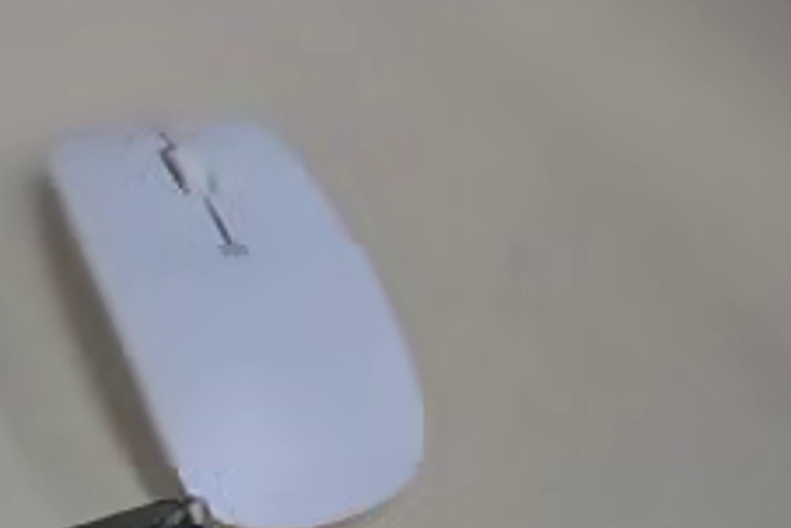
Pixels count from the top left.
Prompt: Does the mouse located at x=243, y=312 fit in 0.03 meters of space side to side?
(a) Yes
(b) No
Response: b

